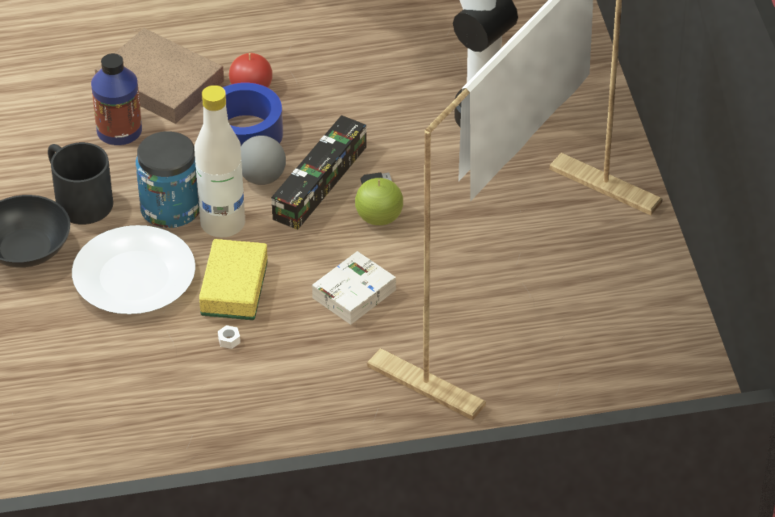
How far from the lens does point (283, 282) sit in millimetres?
3470

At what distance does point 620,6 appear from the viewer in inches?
132.27

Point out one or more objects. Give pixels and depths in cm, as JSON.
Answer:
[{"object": "box", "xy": [353, 287], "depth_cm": 342.6}, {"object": "ball", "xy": [262, 160], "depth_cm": 355.1}]

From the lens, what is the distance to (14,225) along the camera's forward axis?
3.535m

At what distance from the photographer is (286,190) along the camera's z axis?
352.8cm

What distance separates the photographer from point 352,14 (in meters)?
3.846

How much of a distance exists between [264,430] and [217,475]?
20.4 cm

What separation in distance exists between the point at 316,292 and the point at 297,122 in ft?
1.132

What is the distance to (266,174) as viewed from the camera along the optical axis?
11.675 ft

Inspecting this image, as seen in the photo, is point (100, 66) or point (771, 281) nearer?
point (771, 281)

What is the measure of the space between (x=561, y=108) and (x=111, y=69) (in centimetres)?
63.2

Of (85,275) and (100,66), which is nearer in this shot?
(85,275)

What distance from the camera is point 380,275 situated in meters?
3.442

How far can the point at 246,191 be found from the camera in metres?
3.591

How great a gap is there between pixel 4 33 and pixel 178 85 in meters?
0.301

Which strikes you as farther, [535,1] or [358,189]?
[535,1]

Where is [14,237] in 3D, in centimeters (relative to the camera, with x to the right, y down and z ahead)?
(-49.6, -2.7, 352.5)

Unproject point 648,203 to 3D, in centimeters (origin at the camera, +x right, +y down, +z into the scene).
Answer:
(35.1, -7.4, 355.3)
